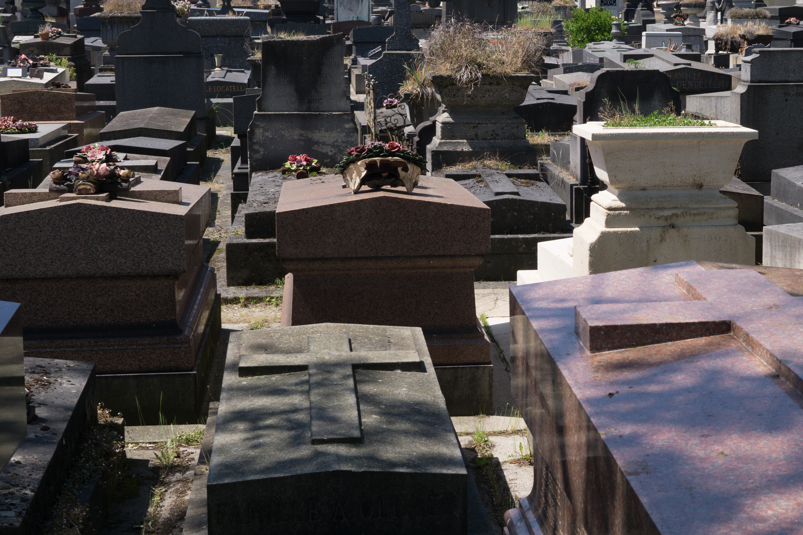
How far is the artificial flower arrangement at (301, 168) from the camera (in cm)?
881.2
